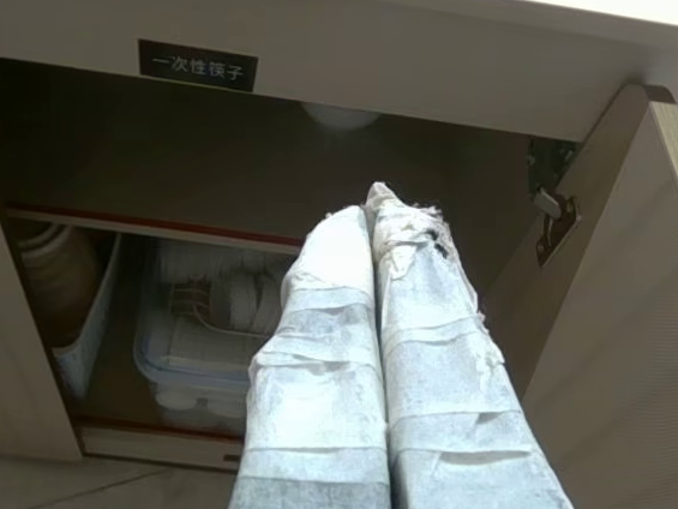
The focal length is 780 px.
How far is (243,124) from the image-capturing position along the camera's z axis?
83.6cm

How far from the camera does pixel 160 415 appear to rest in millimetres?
1102

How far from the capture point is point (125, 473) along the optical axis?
1231 millimetres

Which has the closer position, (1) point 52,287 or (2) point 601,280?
(2) point 601,280

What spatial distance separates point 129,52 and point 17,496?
965mm

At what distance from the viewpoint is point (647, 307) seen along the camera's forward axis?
43.5cm

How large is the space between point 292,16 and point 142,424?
831 mm

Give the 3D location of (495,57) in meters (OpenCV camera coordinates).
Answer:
(0.087, -0.110, 0.436)

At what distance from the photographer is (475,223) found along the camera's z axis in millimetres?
718

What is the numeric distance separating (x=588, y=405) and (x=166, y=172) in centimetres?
48.1

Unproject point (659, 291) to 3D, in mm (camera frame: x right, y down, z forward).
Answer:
(174, 20, 426)

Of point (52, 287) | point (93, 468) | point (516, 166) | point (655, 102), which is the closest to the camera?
point (655, 102)

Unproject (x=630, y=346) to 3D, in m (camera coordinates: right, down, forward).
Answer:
(0.168, 0.053, 0.449)

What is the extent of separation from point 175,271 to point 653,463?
0.684 meters

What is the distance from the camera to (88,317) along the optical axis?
899 millimetres

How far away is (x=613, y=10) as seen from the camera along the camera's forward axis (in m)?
0.400

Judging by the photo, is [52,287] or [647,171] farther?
[52,287]

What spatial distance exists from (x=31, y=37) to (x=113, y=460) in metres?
0.928

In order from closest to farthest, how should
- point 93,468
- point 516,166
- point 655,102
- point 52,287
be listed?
point 655,102
point 516,166
point 52,287
point 93,468

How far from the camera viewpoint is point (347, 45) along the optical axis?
1.419 feet

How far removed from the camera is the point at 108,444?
113.7 cm

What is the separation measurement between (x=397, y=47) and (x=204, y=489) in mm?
987

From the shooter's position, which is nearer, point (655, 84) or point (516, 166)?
point (655, 84)
